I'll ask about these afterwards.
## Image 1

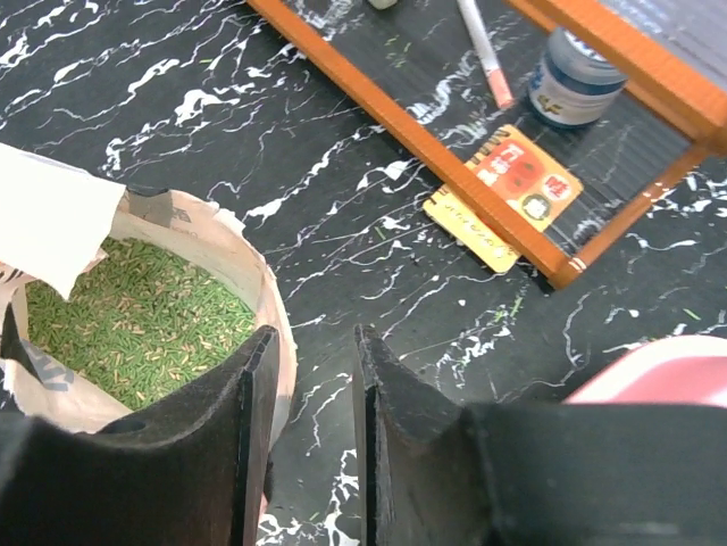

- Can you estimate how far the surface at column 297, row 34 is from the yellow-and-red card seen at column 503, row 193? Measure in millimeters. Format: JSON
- {"estimate_mm": 225}
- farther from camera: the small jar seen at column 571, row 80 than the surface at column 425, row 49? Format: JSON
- {"estimate": false}
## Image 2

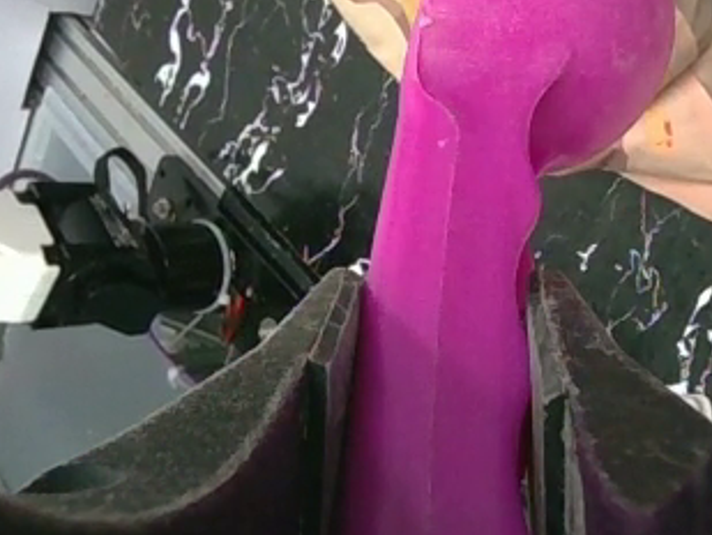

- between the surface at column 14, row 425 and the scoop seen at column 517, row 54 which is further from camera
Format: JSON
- {"estimate": "surface at column 14, row 425"}
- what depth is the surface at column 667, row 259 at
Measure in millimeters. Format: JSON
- {"estimate_mm": 467}
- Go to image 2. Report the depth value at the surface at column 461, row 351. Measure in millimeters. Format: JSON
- {"estimate_mm": 125}
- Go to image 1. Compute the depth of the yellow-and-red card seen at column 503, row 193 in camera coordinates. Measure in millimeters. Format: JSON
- {"estimate_mm": 387}
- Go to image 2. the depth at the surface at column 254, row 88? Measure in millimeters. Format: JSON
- {"estimate_mm": 696}
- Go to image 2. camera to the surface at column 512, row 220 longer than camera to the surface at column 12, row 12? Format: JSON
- {"estimate": false}
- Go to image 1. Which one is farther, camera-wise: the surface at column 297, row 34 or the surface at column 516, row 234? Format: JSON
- {"estimate": "surface at column 297, row 34"}
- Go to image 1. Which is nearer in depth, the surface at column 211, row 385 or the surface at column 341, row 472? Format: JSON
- {"estimate": "surface at column 211, row 385"}
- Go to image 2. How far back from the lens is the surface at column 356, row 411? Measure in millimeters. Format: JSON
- {"estimate_mm": 124}
